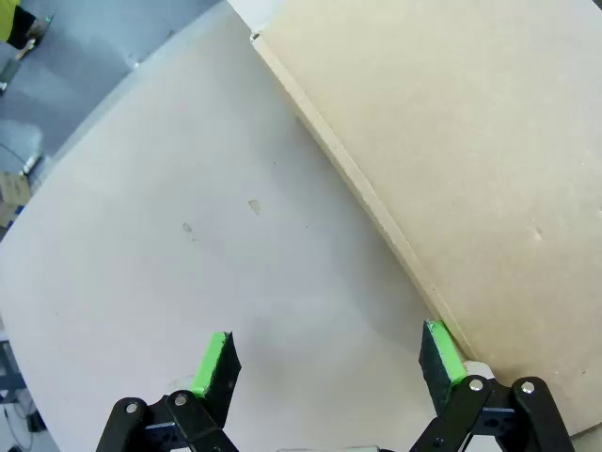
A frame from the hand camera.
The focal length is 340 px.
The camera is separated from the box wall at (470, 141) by 109 mm.
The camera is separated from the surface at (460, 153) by 112 mm.
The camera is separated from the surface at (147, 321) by 263 mm.
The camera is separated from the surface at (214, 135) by 270 mm.
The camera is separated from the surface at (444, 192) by 119 mm.
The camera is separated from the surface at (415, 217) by 128 mm.
